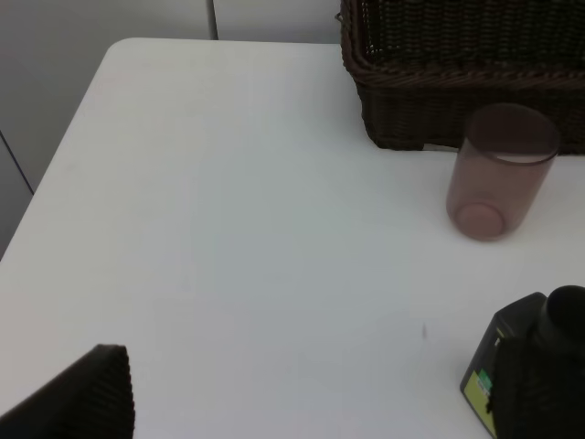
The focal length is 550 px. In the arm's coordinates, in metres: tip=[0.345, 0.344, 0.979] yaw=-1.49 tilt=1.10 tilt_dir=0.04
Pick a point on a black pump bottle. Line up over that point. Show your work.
Black pump bottle: pixel (519, 317)
Going straight down, the gripper lands: below the picture
Gap right in the picture ≈ 0.126 m
Gap up in the picture ≈ 0.096 m
Picture right, in the arm's axes = (cos(yaw), sin(yaw)) = (cos(-1.49), sin(-1.49)) = (0.081, -0.997)
Picture up, in the arm's axes = (-sin(yaw), cos(yaw)) = (0.997, 0.081)
Move = gap right · picture right + gap up · picture up = 0.126 · (0.081, -0.997) + 0.096 · (0.997, 0.081) = (0.106, -0.118) m
Target = tip + move = (0.345, 0.344) + (0.106, -0.118) = (0.451, 0.226) m
Distance to move = √(0.106² + (-0.118)²) = 0.159 m
Lined up already (within 0.02 m)? 0.159 ≥ 0.02, so no
